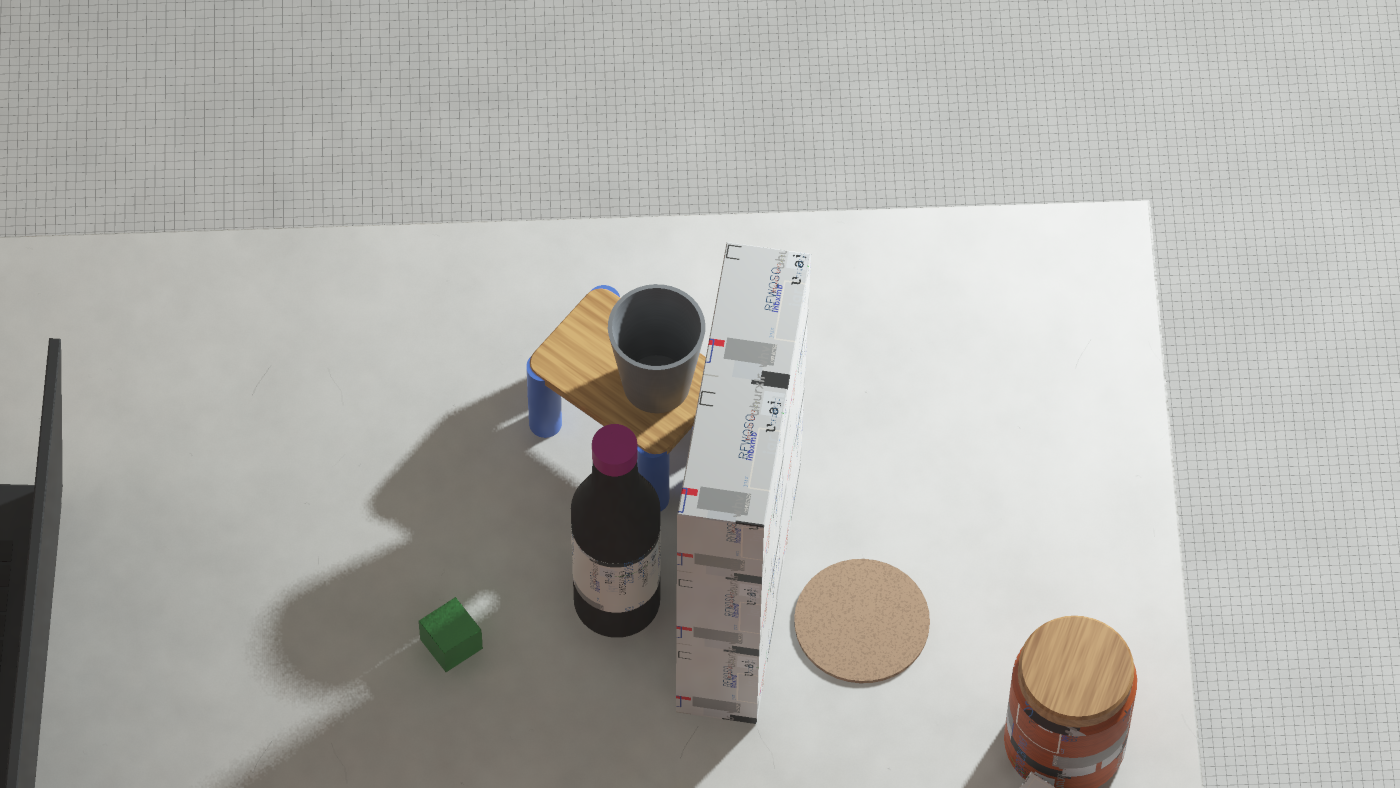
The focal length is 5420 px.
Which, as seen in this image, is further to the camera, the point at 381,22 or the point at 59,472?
the point at 381,22

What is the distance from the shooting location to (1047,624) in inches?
141.81

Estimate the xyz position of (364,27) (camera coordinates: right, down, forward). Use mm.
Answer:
(-297, -325, 4797)

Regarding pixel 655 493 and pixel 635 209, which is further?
pixel 635 209

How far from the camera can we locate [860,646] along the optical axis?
372.4 cm

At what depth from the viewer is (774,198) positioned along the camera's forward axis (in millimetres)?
4717

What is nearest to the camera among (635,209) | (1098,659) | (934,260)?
(1098,659)

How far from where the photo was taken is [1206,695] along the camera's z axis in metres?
4.496

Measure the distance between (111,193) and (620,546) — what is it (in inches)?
48.45

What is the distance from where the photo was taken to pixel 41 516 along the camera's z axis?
3.519 meters

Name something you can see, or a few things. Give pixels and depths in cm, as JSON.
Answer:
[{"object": "cube", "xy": [450, 634], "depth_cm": 369.6}, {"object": "coaster", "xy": [862, 621], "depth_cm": 373.3}]

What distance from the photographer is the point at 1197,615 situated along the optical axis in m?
4.531

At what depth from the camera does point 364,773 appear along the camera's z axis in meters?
3.681

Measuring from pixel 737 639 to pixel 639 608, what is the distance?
0.133 meters

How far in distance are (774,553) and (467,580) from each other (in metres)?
0.254

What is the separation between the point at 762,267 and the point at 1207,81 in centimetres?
133.1

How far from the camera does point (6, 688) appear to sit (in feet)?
12.126

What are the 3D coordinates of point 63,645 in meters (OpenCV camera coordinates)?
(-0.438, 0.173, 3.725)
